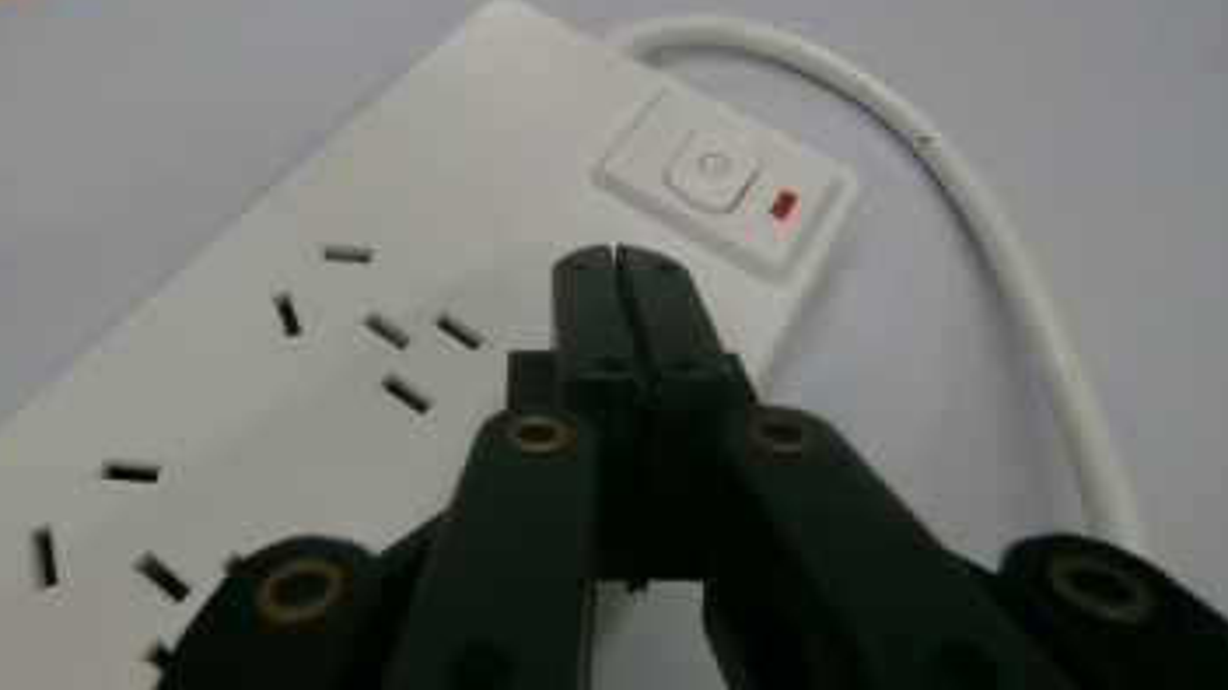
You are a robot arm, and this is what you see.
With a gradient filter shading the upper part of the frame, which of the switch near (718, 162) or the white power strip receives heavier shading? Answer in JSON.

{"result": "the switch"}

Which of the white power strip or the switch survives longer if the picture is cropped upward from its bottom? Answer in JSON.

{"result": "the switch"}

Printed on a clear overhead transparency and flipped over, which side of the switch would the white power strip show up on, right or left? Answer in JSON.

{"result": "right"}

If the arm on the image's left takes whichever of the two is further left, which does it take, the white power strip or the switch? Answer in JSON.

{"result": "the white power strip"}

